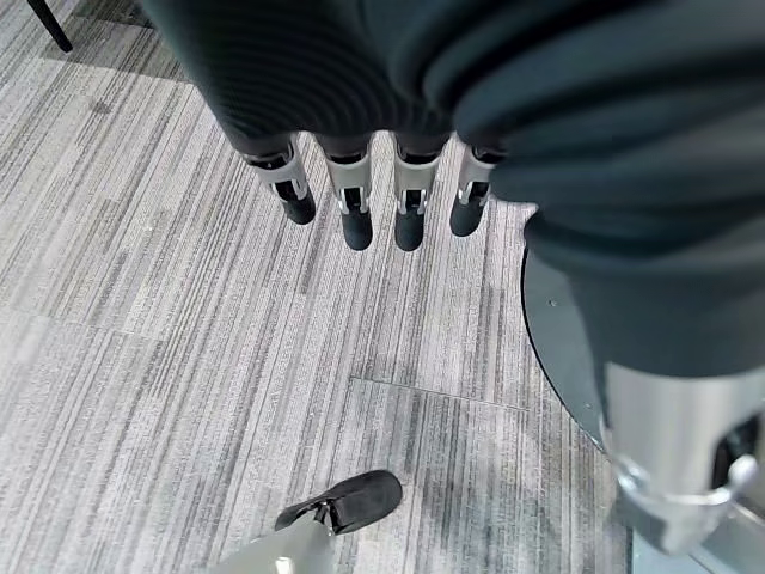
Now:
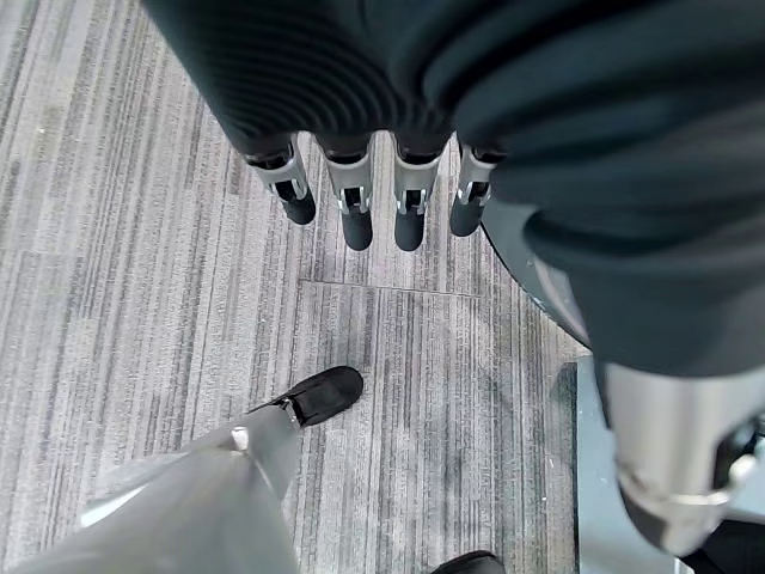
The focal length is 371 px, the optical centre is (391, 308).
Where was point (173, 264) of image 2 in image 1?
[240, 354]
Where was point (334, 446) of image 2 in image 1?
[364, 560]
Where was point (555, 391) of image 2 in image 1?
[608, 525]
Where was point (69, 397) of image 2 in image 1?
[124, 473]
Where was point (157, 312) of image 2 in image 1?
[217, 397]
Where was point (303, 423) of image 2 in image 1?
[337, 532]
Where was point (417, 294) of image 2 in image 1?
[464, 402]
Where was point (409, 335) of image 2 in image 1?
[452, 444]
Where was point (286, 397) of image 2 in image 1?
[324, 500]
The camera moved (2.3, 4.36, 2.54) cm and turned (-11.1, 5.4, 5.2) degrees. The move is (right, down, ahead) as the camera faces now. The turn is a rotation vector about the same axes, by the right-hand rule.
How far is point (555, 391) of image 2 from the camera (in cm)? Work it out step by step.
Match in image 1: (608, 525)
Lens distortion: small
Without the rotation = (608, 525) rotated by (11.1, -5.4, -5.2) degrees = (562, 414)
Shift in y = 414 - 391 = 23 px
Pixels from centre = 414 - 308 = 106 px
Depth = (focal length * move down - pixels from centre * move ahead) / shift = (371 * 4.36 - 106 * 2.54) / 23 = (1617.56 - 269.24) / 23 = 1348.32 / 23 = 58.6 cm
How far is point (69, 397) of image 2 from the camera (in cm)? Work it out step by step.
Match in image 1: (124, 473)
Lens distortion: small
Without the rotation = (124, 473) rotated by (11.1, -5.4, -5.2) degrees = (103, 426)
Shift in x = 103 - 69 = 34 px
Pixels from centre = 103 - 391 = -288 px
Depth = (focal length * move right - pixels from centre * move ahead) / shift = (371 * 2.3 - (-288) * 2.54) / 34 = (853.3 - (-731.52)) / 34 = 1584.82 / 34 = 46.6 cm
